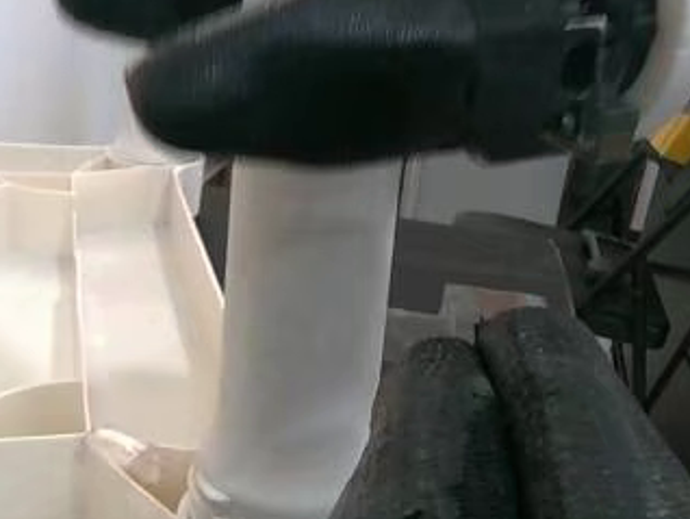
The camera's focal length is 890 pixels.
Give me the direct distance from the point at (x=356, y=494) to the point at (x=578, y=346). Measure in inches. No need to be exact. Answer: around 1 inch
Which is the more distant of the point at (x=591, y=483) and the point at (x=137, y=441)? Answer: the point at (x=137, y=441)
Estimate the real-world distance between the point at (x=55, y=431) and the point at (x=276, y=283). Measure in inches. No need to be exact. Answer: around 5 inches
From this vantage point, how far off is the point at (x=276, y=283) in inches? No need to be exact. Answer: around 8 inches
